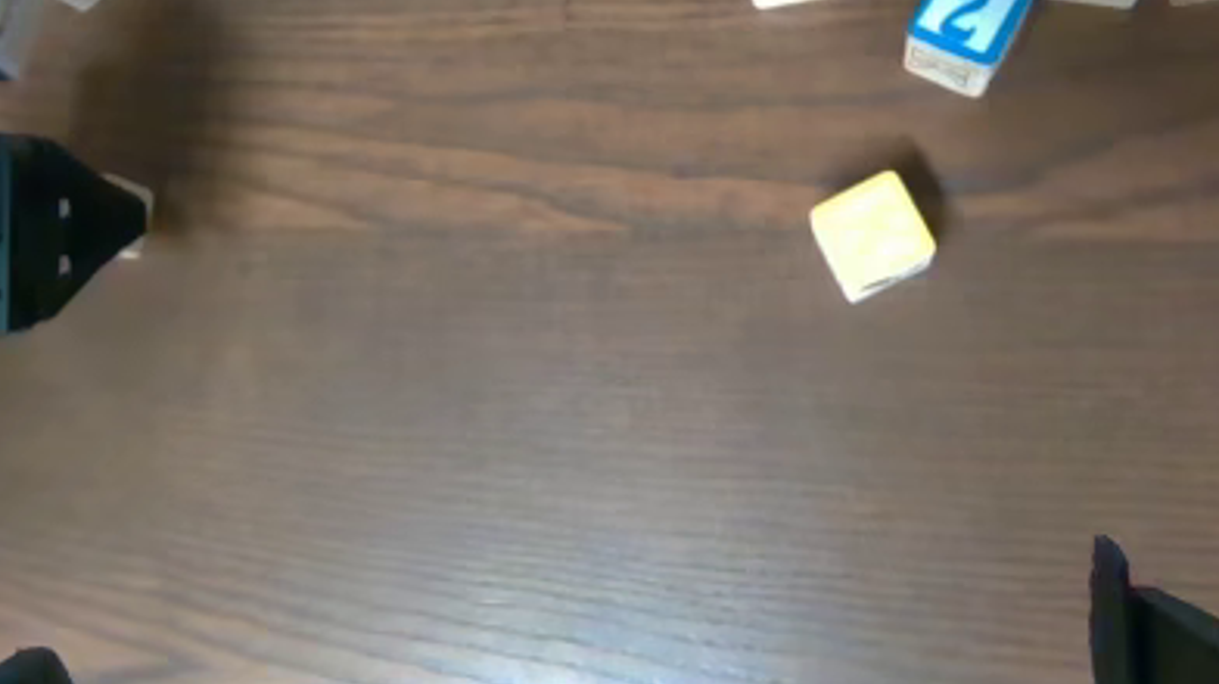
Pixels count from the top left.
(1) I'm about to grab the plain yellow cube at [872, 234]. How wide is it? Give it in cm. Roughly is fine. Number only.
Solution: 3
(2) need distance the block at [977, 4] to the plain yellow cube at [872, 234]
Give it in cm. Roughly is fine. Number only.
Solution: 8
